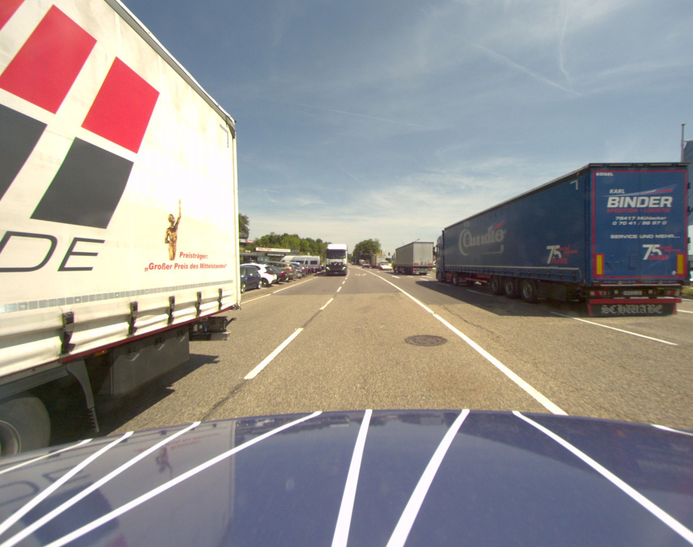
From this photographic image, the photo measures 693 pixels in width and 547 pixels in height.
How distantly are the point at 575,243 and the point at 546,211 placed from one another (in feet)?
5.35

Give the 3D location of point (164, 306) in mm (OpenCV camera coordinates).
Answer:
(-1911, 353, 3203)

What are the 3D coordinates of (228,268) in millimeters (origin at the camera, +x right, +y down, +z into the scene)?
(-1801, -80, 4601)

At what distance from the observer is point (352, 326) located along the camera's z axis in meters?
7.72

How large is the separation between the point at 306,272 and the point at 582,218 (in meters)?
25.9

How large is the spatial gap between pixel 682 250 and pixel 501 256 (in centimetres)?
567

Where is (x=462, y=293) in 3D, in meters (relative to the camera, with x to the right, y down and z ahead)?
(5.36, 0.94, 12.86)

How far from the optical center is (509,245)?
35.9ft

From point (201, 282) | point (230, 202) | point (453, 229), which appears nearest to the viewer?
point (201, 282)

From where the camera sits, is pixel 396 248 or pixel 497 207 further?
pixel 396 248

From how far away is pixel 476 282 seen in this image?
15731mm

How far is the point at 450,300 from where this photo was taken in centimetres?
1109

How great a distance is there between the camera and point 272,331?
24.9ft

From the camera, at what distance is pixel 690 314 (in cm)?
633

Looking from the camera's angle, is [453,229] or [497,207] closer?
[497,207]

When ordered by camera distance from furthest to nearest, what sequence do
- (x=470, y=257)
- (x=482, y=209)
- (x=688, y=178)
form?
(x=470, y=257), (x=482, y=209), (x=688, y=178)

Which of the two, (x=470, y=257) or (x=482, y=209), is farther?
(x=470, y=257)

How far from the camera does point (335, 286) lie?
2032cm

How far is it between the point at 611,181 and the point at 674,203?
5.13 feet

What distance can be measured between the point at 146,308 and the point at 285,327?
5.20 meters

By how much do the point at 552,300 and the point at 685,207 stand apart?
3.84m

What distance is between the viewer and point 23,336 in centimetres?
194

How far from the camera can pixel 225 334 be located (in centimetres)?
458
